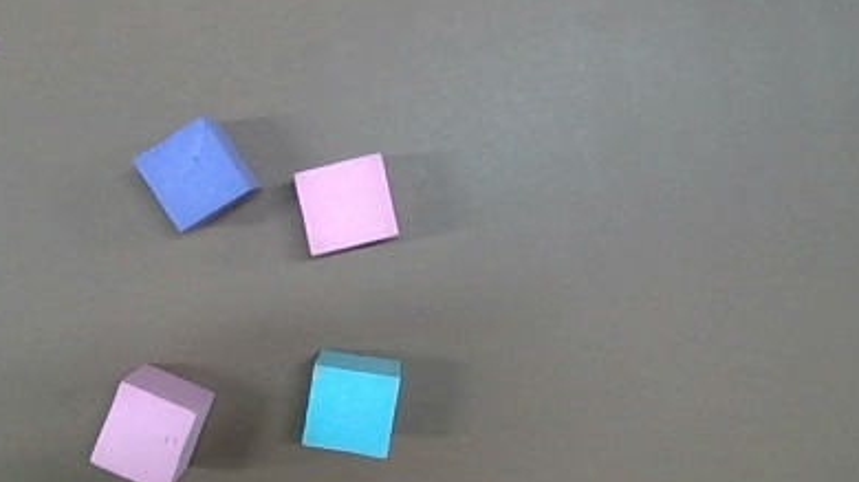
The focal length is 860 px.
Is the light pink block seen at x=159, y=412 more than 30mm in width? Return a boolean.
True
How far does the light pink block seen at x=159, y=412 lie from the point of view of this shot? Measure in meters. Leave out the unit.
0.595
